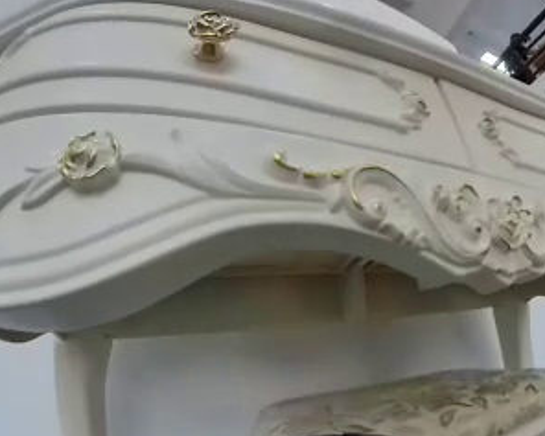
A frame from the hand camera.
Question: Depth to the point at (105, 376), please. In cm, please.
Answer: 40.2

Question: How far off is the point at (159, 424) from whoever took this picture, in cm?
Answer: 41.3

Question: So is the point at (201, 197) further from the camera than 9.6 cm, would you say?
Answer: Yes.

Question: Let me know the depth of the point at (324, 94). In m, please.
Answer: 0.187

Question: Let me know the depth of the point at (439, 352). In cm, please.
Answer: 51.4

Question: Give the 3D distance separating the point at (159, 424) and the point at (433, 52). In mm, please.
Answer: 674

